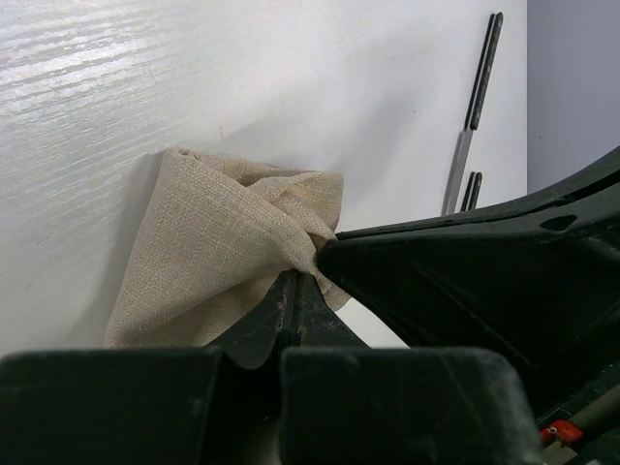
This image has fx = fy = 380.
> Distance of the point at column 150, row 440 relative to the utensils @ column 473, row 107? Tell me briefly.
roughly 376mm
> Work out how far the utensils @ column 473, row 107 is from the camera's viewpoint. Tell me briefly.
Looks like 343mm.
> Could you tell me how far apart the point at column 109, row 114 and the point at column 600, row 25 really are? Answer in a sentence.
I get 546mm.
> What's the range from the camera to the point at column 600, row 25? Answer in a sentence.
I'd estimate 435mm.
